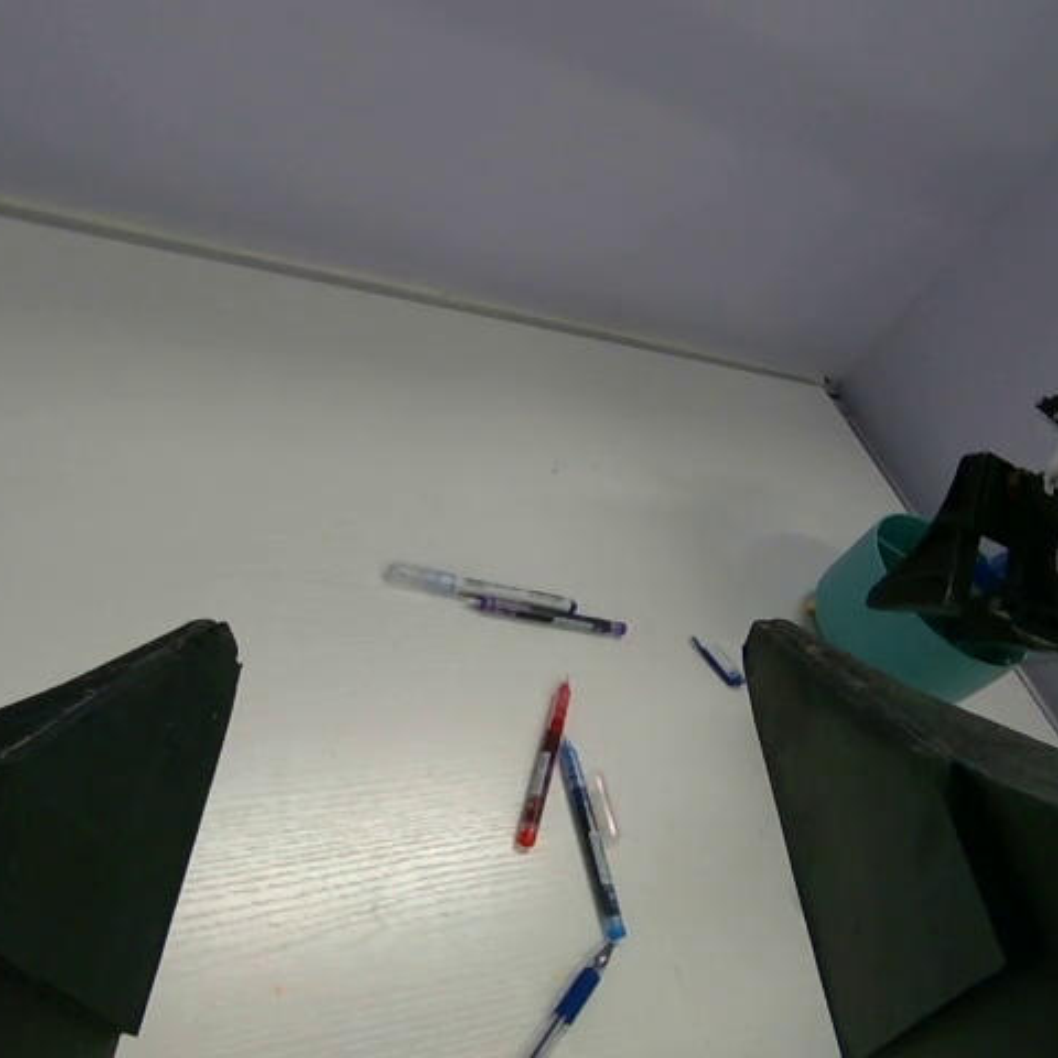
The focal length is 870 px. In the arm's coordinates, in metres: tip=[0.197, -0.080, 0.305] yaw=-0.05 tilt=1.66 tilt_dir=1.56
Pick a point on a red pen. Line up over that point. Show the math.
Red pen: pixel (532, 810)
Going straight down, the gripper lands at: (195, 1056)
Error right in the image ≈ 0.148 m
Error up in the image ≈ 0.137 m
Image right, in the arm's axes = (cos(yaw), sin(yaw)) = (cos(-0.05), sin(-0.05)) = (0.999, -0.050)
Image up, in the arm's axes = (-sin(yaw), cos(yaw)) = (0.050, 0.999)
Move = error right * image right + error up * image up = 0.148 * (0.999, -0.050) + 0.137 * (0.050, 0.999) = (0.155, 0.129) m
Goal = tip + move = (0.197, -0.080) + (0.155, 0.129) = (0.352, 0.049) m
Length of the move = sqrt(0.155^2 + 0.129^2) = 0.202 m
Lined up to begin with (within 0.02 m)? 0.202 >= 0.02, so no
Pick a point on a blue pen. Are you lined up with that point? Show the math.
Blue pen: pixel (607, 898)
Going straight down, the gripper lands at: (195, 1056)
Error right in the image ≈ 0.194 m
Error up in the image ≈ 0.095 m
Image right, in the arm's axes = (cos(yaw), sin(yaw)) = (cos(-0.05), sin(-0.05)) = (0.999, -0.050)
Image up, in the arm's axes = (-sin(yaw), cos(yaw)) = (0.050, 0.999)
Move = error right * image right + error up * image up = 0.194 * (0.999, -0.050) + 0.095 * (0.050, 0.999) = (0.199, 0.085) m
Goal = tip + move = (0.197, -0.080) + (0.199, 0.085) = (0.396, 0.005) m
Length of the move = sqrt(0.199^2 + 0.085^2) = 0.216 m
Lined up (within 0.02 m)? 0.216 >= 0.02, so no
